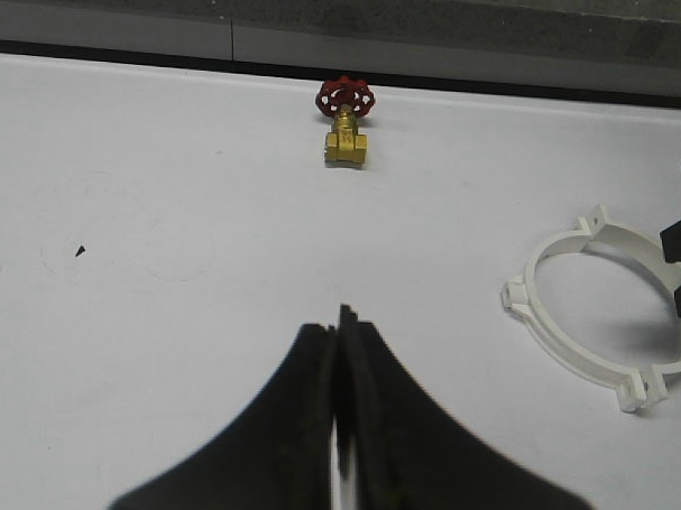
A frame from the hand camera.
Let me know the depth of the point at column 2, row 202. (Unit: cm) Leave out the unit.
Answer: 39.9
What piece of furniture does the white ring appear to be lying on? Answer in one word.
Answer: Table
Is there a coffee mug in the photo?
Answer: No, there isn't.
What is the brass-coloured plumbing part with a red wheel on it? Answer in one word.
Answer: Valve
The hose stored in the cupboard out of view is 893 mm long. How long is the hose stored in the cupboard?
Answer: 893 mm
